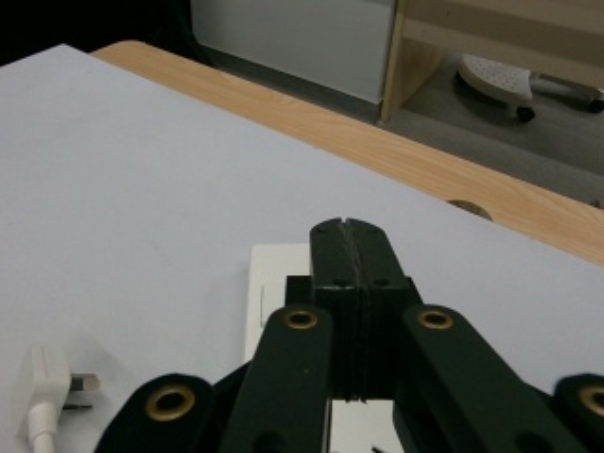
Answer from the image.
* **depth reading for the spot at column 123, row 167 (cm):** 36.9
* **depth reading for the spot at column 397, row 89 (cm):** 149.8
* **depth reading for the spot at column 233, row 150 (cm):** 38.6
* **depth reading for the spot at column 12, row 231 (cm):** 31.3
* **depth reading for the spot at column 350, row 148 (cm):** 42.6
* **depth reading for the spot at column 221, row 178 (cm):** 35.8
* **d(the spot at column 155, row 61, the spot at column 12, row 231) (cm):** 33.5
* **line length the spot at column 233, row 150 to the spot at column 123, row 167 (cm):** 9.8
